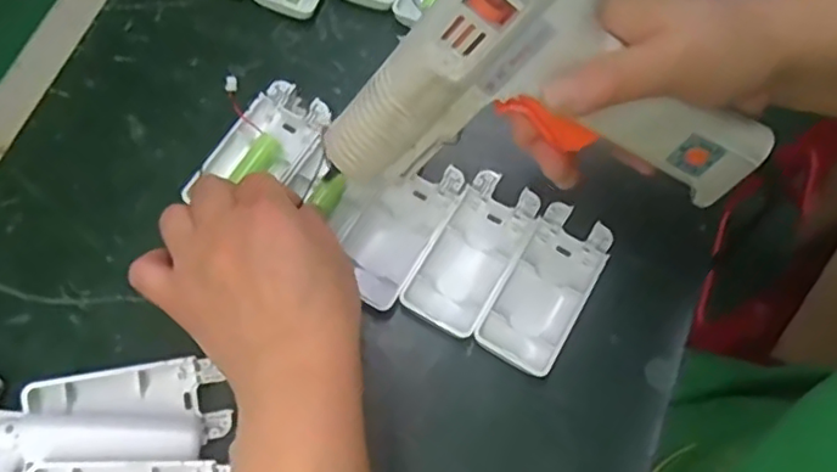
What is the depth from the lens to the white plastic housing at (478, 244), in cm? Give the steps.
Edge pixels: (527, 188), (442, 329)
Physical size parallel to the image plane ≈ 9.3 cm
Apparent size = √((527 − 442)² + (329 − 188)²) = 165 px
Focal length ≈ 710 px
Distance from the camera = focal length × physical size ÷ apparent size = 710 × 9.3 ÷ 165 = 40.0 cm
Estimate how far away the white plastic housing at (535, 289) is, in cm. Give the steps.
Edge pixels: (599, 221), (521, 370)
Physical size parallel to the image plane ≈ 9.4 cm
Apparent size = √((599 − 521)² + (370 − 221)²) = 168 px
Distance from the camera = focal length × physical size ÷ apparent size = 710 × 9.4 ÷ 168 = 39.7 cm
